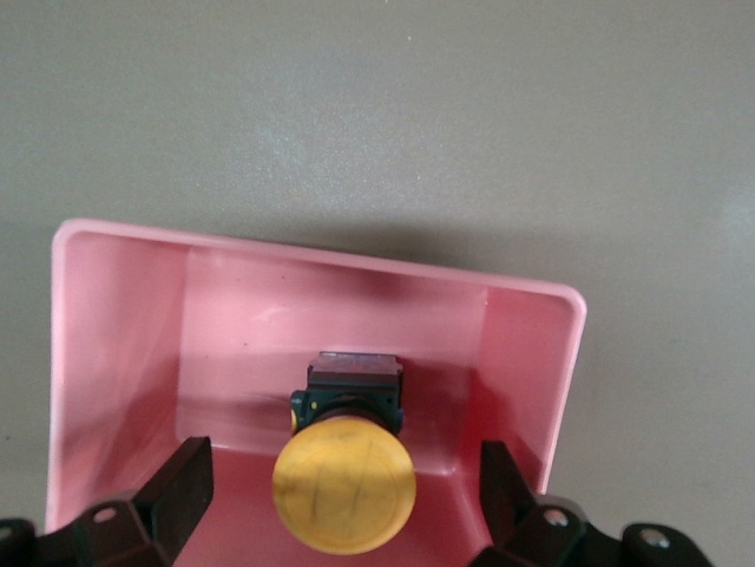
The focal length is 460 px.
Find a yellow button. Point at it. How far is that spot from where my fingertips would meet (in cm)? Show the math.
Where the fingertips would meet: pixel (350, 451), depth ≈ 16.4 cm
Yellow button: pixel (345, 481), depth ≈ 11.8 cm
Ahead = object depth - fingertip depth = 11.8 - 16.4 = -4.6 cm
Right of the fingertips ≈ 0.2 cm
Down from the fingertips ≈ -0.9 cm
Total distance = √(ahead² + right² + down²) = √((-4.6)² + 0.2² + (-0.9)²) = 4.7 cm
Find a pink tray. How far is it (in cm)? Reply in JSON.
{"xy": [186, 333], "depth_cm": 19.2}
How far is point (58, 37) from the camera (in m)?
0.174
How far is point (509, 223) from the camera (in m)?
0.190
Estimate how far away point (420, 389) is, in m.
0.200
